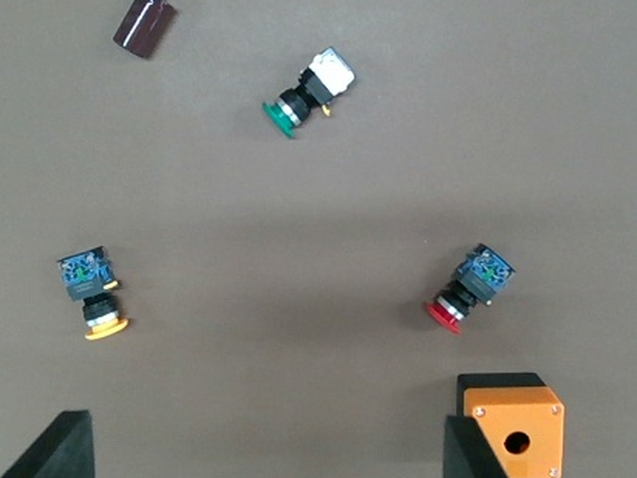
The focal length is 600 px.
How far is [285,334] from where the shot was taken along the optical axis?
1.850ft

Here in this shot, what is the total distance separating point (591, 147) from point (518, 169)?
2.60 inches

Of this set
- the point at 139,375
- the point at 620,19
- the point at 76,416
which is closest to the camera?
the point at 76,416

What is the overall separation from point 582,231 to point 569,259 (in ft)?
0.090

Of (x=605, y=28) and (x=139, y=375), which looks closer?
(x=605, y=28)

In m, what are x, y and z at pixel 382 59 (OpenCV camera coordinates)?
(0.055, -0.155, 0.511)

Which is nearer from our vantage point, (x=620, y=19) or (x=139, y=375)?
(x=620, y=19)

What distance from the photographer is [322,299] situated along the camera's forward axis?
55.6 centimetres

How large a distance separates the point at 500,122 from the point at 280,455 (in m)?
0.374

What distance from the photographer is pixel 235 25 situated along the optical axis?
0.507 meters

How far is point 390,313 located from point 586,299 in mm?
180

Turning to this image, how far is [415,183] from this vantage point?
533 mm

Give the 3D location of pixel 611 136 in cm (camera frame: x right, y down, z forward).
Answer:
(25.7, -9.0, 52.2)

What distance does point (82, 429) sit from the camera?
147 mm

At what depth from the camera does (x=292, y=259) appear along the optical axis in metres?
0.549

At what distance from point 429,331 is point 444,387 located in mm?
57

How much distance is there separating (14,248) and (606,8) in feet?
1.865

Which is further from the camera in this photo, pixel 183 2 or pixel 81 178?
pixel 81 178

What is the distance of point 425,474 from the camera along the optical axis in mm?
590

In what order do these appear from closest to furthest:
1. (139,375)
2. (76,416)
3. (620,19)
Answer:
(76,416), (620,19), (139,375)

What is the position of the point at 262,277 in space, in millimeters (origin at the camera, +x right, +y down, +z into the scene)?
(-52, 35, 553)

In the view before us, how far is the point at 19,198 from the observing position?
541 mm

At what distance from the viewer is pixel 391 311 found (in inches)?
21.95
